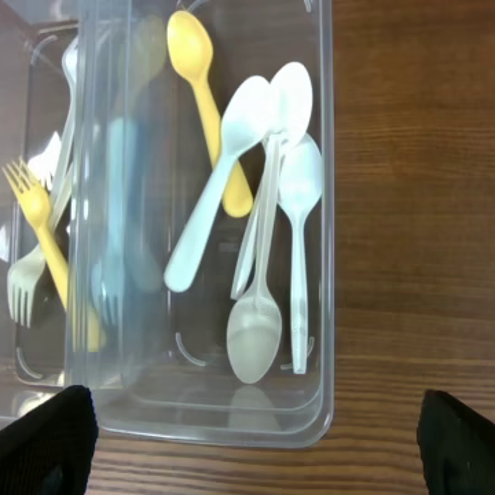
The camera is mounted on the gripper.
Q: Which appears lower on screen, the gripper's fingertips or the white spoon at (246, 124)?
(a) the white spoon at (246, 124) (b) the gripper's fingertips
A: b
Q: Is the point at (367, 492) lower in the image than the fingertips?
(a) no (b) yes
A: b
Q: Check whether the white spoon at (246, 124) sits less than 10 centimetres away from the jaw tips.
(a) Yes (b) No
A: b
